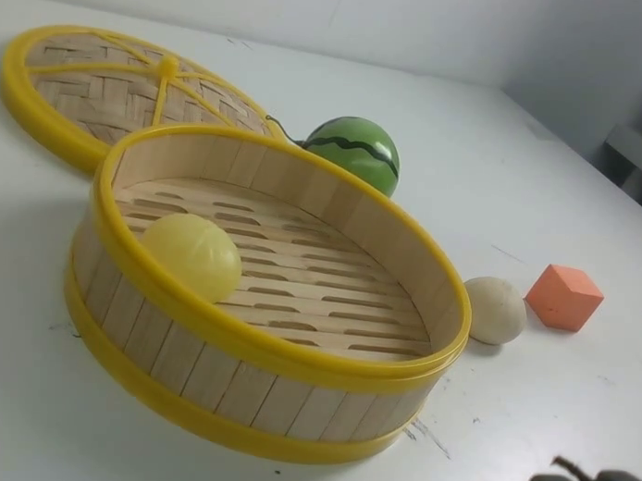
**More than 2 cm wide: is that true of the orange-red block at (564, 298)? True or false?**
true

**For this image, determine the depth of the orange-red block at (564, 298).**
approx. 24.8 in

